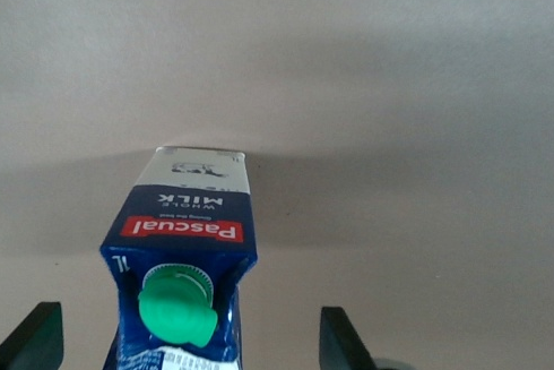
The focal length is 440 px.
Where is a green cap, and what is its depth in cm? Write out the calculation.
Pixel: (176, 295)
Opposite edges: (174, 343), (182, 265)
Size in pixels = sqrt((182 - 174)^2 + (343 - 265)^2) = 78 px
Real size ≈ 3.3 cm
Depth = focal length * real size / size in pixels = 440 * 3.3 / 78 = 18.6 cm
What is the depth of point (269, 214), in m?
0.389
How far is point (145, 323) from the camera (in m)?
0.184
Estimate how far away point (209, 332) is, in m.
0.183
